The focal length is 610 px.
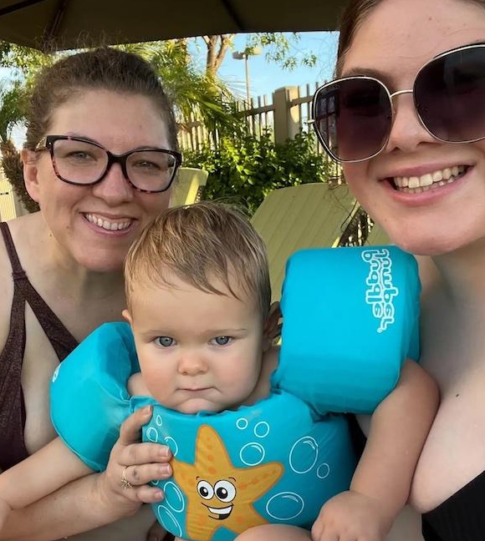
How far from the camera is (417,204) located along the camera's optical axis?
125cm

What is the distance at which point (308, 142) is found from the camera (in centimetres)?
874

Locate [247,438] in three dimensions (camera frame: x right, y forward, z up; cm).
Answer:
(1, 137, -38)

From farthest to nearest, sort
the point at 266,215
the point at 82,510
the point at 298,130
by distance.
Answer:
the point at 298,130 > the point at 266,215 > the point at 82,510

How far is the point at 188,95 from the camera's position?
9352 mm

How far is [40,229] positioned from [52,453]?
30.0 inches

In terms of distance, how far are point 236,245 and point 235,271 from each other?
77mm

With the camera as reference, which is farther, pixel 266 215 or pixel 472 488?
pixel 266 215

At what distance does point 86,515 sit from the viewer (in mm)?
1652

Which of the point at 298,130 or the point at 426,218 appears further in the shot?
the point at 298,130

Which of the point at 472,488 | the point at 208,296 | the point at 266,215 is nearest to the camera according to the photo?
the point at 472,488

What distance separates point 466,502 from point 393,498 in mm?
158

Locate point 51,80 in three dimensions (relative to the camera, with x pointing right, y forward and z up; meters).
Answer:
(-0.62, 1.98, 0.62)

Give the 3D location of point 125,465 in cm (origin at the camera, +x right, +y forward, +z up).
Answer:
(-29, 150, -48)

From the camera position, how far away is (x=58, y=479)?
1.65 metres

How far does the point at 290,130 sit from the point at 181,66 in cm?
245

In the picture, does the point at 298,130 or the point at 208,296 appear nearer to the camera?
the point at 208,296

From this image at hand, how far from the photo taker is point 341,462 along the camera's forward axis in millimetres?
1456

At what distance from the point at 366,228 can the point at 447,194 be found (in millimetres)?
2637

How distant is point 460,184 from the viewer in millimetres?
1205

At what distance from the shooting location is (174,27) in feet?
13.4

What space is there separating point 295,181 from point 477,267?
7.46 metres

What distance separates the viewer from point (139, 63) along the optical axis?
2.07m
